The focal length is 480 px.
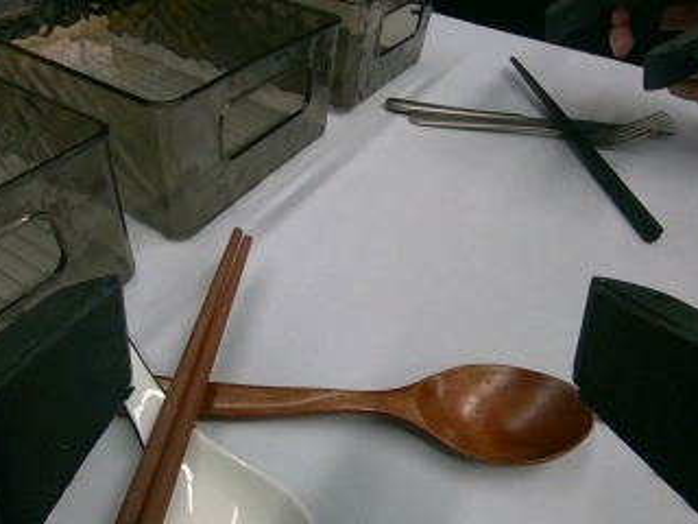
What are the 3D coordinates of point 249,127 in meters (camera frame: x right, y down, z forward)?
(-0.067, -0.090, 0.313)

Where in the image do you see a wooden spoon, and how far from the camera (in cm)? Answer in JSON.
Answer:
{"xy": [489, 413], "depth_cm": 19.0}

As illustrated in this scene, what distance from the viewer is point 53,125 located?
0.185 meters

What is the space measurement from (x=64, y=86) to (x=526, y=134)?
0.318 metres

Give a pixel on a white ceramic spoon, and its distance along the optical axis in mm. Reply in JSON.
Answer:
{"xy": [219, 492], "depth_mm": 151}

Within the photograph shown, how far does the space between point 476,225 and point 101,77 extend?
0.299 meters

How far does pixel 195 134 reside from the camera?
0.208 meters

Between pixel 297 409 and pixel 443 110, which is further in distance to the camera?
pixel 443 110

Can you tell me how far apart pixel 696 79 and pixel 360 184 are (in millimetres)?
243

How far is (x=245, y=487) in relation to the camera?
0.153 m

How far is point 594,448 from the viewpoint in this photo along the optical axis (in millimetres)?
197

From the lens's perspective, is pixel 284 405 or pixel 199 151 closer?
pixel 284 405

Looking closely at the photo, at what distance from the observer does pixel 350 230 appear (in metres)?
0.267

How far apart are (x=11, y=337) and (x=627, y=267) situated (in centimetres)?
29.9

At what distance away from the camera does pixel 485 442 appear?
0.182 meters

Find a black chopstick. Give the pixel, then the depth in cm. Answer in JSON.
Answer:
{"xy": [587, 153], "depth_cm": 35.3}

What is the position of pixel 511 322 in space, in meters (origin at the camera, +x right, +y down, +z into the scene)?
(0.078, 0.029, 0.237)

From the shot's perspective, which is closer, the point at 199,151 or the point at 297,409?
the point at 297,409

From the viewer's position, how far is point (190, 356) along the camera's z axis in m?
0.173

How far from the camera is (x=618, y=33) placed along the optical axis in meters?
0.355
